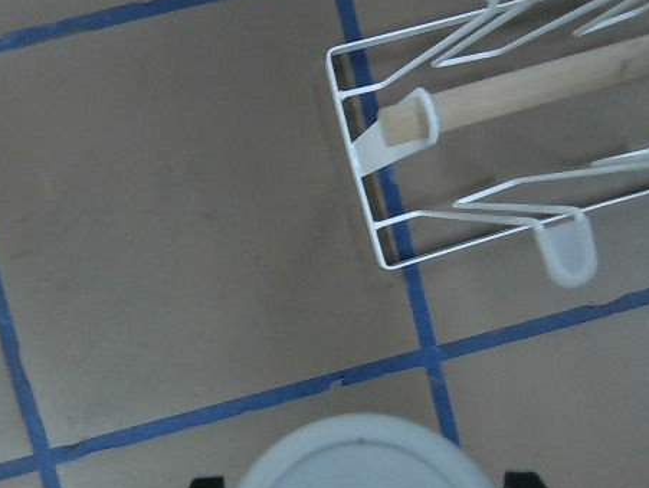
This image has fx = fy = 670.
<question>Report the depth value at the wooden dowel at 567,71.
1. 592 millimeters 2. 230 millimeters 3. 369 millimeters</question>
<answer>2</answer>
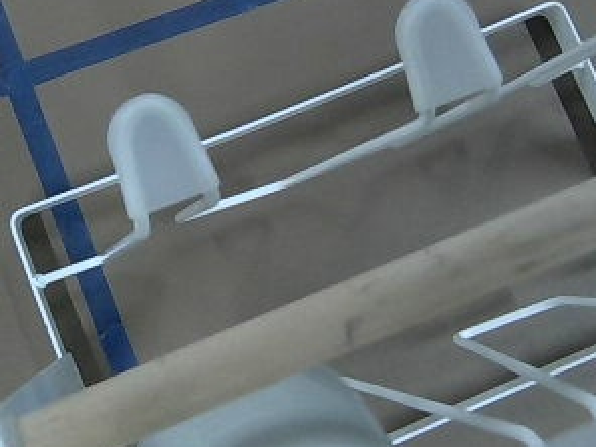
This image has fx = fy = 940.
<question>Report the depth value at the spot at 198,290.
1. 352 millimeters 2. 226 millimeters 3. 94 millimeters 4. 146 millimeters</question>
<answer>1</answer>
